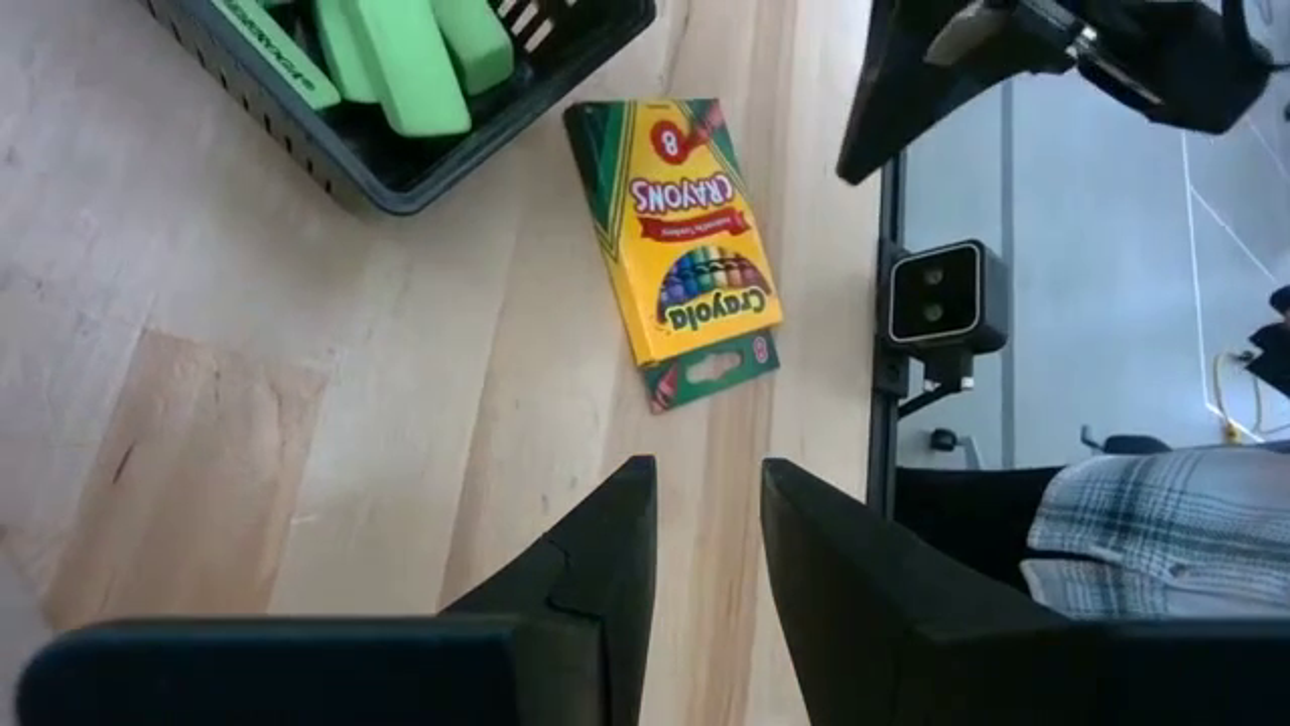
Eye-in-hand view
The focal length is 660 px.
Can you estimate how long the Crayola crayon box is?
1. 0.053 m 2. 0.024 m 3. 0.011 m 4. 0.115 m
-> 4.
